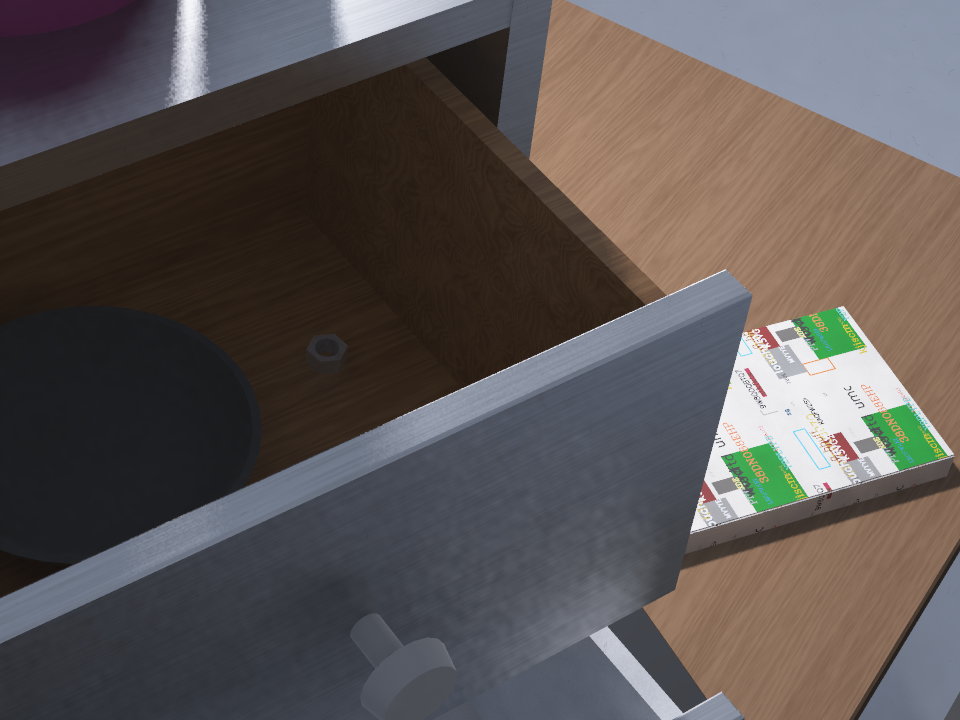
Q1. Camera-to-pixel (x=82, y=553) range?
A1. Looks like 67.1 centimeters.

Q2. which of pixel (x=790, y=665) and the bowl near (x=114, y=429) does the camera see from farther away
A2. Pixel (x=790, y=665) is further.

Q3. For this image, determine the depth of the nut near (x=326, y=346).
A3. About 75.1 centimeters.

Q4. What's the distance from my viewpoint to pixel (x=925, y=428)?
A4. Close to 140.6 centimeters.

